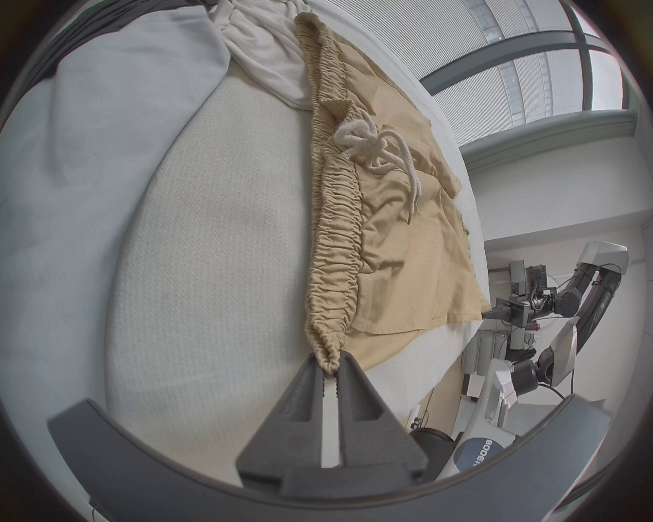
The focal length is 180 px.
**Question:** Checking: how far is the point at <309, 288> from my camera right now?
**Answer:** about 9.4 cm

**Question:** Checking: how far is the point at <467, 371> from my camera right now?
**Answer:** about 170.8 cm

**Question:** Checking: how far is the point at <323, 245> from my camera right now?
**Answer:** about 10.0 cm

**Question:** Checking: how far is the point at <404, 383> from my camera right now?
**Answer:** about 16.5 cm

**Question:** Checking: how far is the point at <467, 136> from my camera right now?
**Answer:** about 108.1 cm

